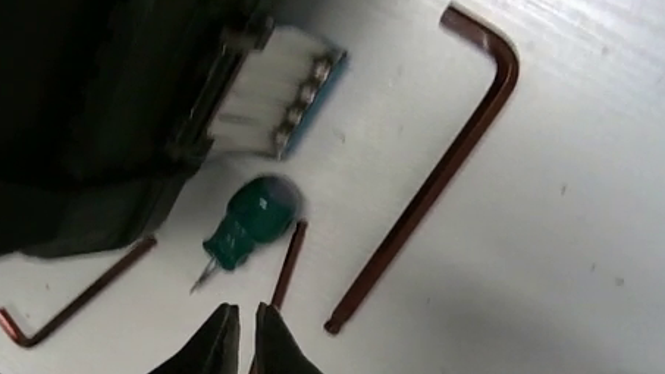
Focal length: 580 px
Operator: If the hex key at (466, 25) drifted to the left in the image and the green screwdriver at (263, 209) didn't move, would the two get closer horizontally?
Robot: Yes.
Operator: Suppose a detector swapped the horizontal pixel positions of the hex key at (466, 25) and the green screwdriver at (263, 209), with x growing rightward. Would the x-value it gives the hex key at (466, 25) be too large or too small?
Robot: Too small.
